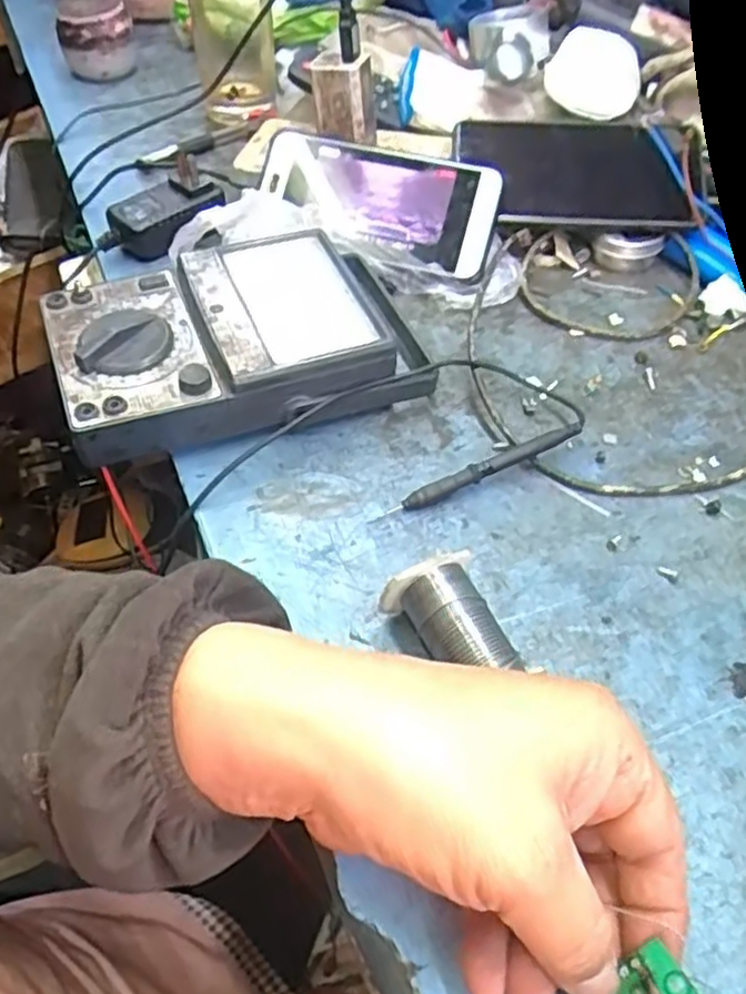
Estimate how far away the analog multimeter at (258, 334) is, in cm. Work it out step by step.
Edges: (58, 386), (389, 297)
True size across the view ≈ 18.6 cm
Apparent size = √((389 − 58)² + (386 − 297)²) = 343 px
Focal length ≈ 780 px
Distance from the camera = focal length × true size / apparent size = 780 × 18.6 / 343 = 42.3 cm
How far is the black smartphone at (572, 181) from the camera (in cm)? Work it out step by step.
Edges: (456, 160), (668, 165)
True size across the view ≈ 13.7 cm
Apparent size = √((668 − 456)² + (165 − 160)²) = 212 px
Distance from the camera = focal length × true size / apparent size = 780 × 13.7 / 212 = 50.4 cm
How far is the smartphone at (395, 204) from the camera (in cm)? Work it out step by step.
Edges: (259, 181), (494, 229)
True size across the view ≈ 15.2 cm
Apparent size = √((494 − 259)² + (229 − 181)²) = 240 px
Distance from the camera = focal length × true size / apparent size = 780 × 15.2 / 240 = 49.4 cm
